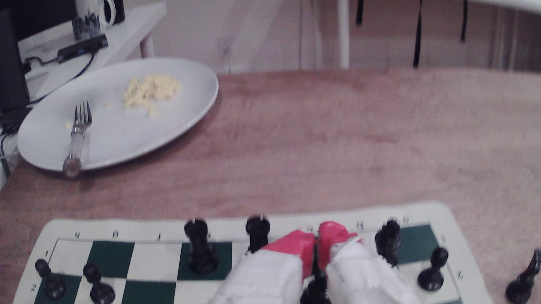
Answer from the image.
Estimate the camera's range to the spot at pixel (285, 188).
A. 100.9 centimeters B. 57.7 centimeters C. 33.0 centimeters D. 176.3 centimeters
C
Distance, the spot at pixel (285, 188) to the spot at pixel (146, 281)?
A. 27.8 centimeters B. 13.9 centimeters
B
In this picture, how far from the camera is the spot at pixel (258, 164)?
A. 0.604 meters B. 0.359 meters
B
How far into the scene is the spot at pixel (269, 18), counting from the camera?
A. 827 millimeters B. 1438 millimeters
B
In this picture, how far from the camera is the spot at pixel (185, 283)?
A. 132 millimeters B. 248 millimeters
B
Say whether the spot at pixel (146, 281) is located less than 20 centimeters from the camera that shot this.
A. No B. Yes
A
